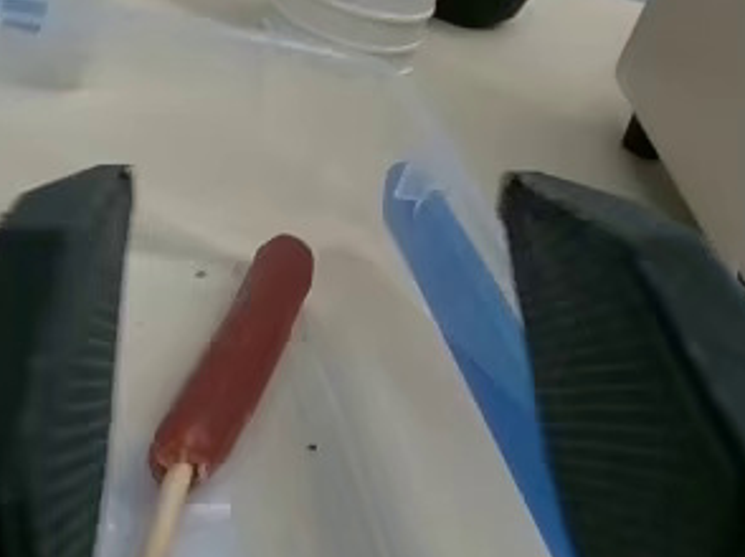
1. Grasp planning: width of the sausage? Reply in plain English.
The sausage measures 15 mm across.
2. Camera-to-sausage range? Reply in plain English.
The distance from the camera to the sausage is 213 mm.
